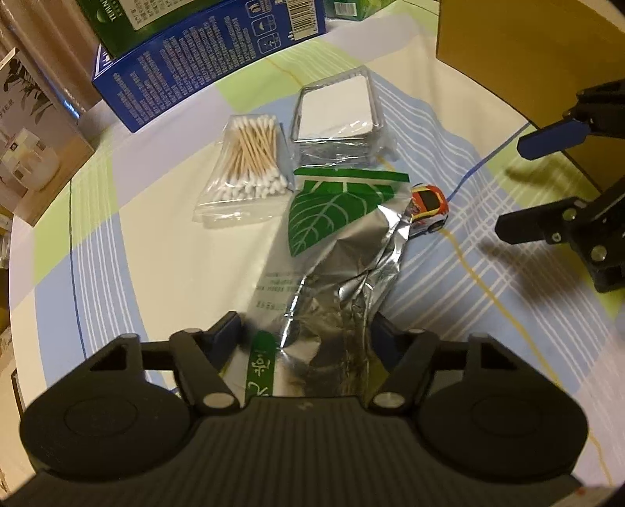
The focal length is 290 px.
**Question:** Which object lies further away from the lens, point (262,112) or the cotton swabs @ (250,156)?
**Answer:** Point (262,112).

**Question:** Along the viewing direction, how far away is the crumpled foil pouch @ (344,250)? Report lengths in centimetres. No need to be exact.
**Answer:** 14 cm.

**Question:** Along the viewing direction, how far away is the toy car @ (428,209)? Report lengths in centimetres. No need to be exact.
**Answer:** 17 cm.

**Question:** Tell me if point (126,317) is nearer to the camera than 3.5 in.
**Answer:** No.

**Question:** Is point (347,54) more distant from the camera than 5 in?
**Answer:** Yes.

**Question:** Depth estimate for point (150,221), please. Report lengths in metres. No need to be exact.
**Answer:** 0.22 m.

